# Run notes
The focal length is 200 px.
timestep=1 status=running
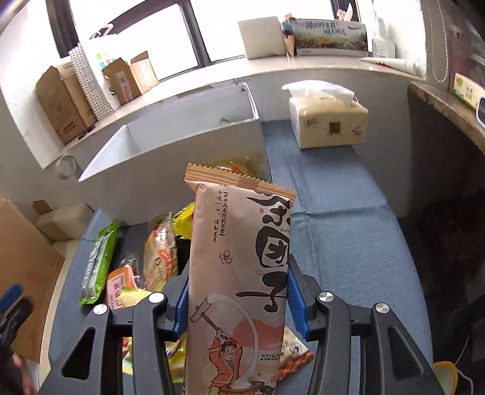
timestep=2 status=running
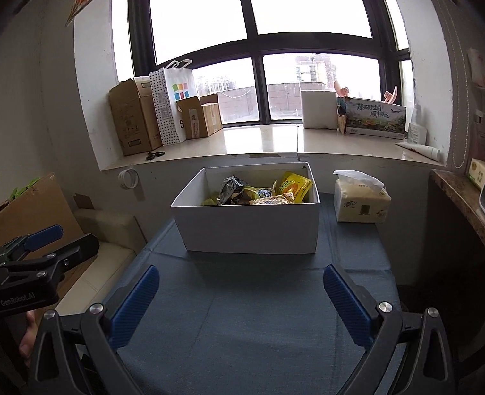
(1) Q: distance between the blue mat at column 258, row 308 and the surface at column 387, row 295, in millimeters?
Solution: Straight line: 236 millimetres.
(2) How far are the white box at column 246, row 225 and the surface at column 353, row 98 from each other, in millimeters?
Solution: About 703 millimetres apart.
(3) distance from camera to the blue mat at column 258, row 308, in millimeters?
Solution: The camera is 288 millimetres from the blue mat at column 258, row 308.
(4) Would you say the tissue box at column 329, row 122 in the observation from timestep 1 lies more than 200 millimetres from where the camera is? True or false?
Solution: True
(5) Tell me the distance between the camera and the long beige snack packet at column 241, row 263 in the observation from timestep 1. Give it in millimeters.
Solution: Its depth is about 86 millimetres.
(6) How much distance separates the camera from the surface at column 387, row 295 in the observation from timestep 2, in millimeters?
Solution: About 247 millimetres from the camera.
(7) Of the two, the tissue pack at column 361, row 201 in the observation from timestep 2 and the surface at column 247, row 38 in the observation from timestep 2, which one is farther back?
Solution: It's the surface at column 247, row 38 in the observation from timestep 2.
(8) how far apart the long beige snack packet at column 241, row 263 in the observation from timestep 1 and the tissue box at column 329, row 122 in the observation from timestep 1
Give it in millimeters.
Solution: 308 millimetres or so.
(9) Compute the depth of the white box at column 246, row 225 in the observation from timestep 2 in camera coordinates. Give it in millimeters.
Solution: It's roughly 366 millimetres from the lens.
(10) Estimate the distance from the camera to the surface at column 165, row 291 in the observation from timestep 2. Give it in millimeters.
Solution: The surface at column 165, row 291 in the observation from timestep 2 sits about 335 millimetres away.
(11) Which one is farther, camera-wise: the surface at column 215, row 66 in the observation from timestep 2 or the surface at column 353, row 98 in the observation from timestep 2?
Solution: The more distant is the surface at column 215, row 66 in the observation from timestep 2.
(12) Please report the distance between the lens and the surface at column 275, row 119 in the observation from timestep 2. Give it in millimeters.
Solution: It's 1050 millimetres away.
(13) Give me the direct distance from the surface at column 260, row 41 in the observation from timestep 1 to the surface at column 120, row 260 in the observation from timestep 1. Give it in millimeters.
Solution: Somewhere around 814 millimetres.
